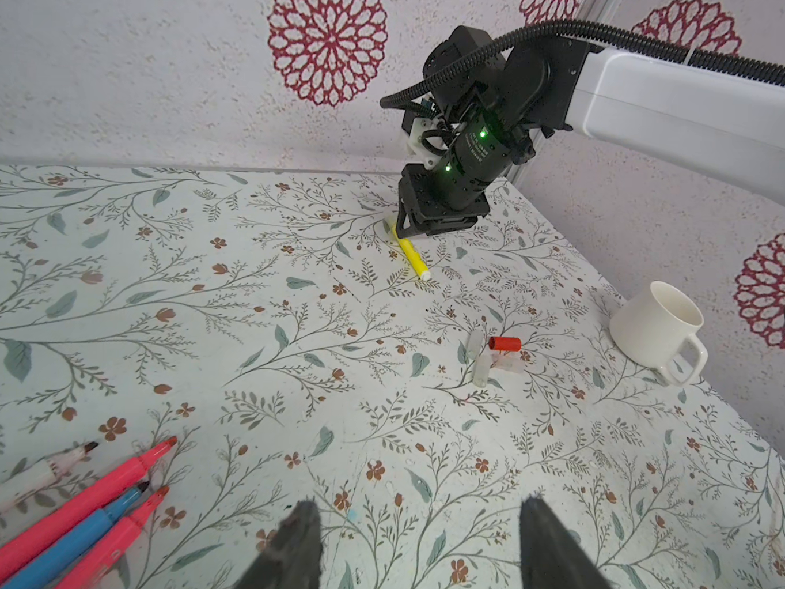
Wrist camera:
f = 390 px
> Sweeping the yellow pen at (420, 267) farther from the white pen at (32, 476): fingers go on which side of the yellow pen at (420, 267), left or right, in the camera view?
left
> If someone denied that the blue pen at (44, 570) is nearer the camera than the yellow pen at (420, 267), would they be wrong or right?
wrong
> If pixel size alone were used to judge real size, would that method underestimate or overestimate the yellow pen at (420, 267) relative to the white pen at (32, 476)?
underestimate
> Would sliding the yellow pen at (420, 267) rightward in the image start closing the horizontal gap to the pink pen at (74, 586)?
no
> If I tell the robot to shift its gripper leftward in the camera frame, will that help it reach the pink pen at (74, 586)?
yes
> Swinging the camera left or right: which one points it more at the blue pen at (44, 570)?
left
